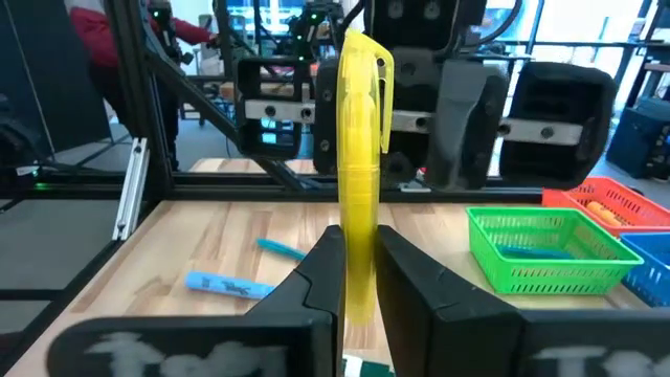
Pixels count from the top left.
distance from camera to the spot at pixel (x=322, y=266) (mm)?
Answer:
It's 76 mm away.
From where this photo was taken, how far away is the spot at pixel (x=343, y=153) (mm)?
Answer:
Its depth is about 98 mm.
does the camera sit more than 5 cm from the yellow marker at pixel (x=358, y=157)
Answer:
yep
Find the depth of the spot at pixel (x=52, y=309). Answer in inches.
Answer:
Maybe 13.5 in.
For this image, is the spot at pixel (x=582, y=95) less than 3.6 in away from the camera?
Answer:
nope
